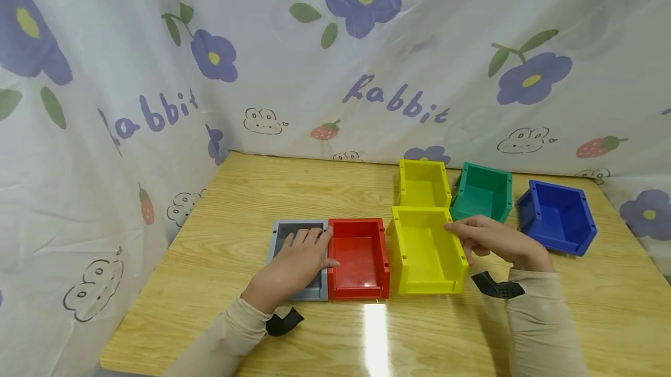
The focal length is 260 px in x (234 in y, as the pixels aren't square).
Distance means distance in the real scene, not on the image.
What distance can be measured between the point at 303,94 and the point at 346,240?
1.161 ft

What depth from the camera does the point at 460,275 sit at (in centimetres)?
40.6

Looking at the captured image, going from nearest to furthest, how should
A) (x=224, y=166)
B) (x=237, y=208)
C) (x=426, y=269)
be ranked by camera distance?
(x=426, y=269) → (x=237, y=208) → (x=224, y=166)

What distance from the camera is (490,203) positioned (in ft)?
2.032

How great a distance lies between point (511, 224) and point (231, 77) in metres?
0.693

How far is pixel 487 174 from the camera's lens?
0.605m

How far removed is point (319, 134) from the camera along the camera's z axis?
632 mm

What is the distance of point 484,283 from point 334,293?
239 millimetres

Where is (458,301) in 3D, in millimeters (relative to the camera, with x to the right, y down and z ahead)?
(208, 227, 466)

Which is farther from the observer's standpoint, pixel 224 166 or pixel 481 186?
pixel 224 166

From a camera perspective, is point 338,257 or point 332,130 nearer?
point 338,257

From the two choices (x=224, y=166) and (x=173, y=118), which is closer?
(x=173, y=118)

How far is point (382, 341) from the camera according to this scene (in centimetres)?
42.5

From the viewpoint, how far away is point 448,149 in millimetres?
632

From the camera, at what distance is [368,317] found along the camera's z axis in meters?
0.453

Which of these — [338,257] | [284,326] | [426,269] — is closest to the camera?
[284,326]

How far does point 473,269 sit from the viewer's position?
21.62 inches

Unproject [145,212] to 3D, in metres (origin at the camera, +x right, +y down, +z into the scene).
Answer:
(-0.352, 0.048, 0.456)

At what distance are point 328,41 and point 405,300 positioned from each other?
20.91 inches

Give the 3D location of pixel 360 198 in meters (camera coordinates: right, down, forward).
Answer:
(0.040, 0.027, 0.630)

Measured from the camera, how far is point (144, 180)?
469mm

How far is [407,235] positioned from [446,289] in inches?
5.20

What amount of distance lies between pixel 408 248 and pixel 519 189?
0.365 m
